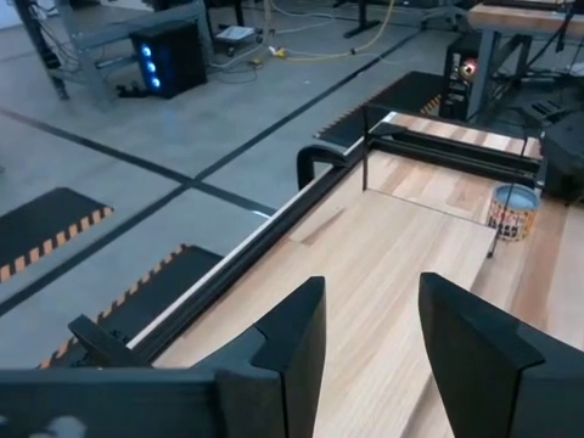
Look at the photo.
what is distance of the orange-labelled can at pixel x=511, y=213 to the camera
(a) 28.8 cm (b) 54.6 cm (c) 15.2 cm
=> (b)
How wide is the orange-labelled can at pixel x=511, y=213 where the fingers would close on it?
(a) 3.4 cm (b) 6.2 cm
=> (b)
